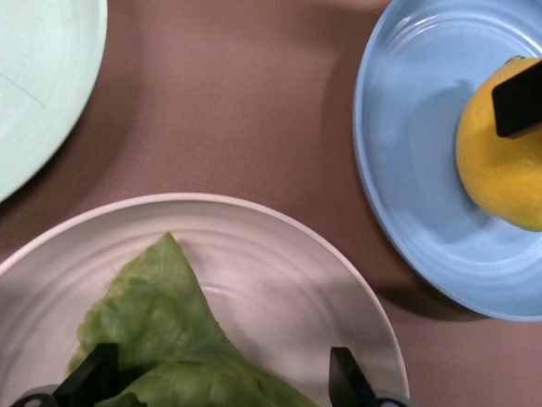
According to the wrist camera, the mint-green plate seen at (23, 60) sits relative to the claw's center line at 13.5 cm up.
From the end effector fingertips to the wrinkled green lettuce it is 3.1 cm.
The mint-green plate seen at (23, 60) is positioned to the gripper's left.
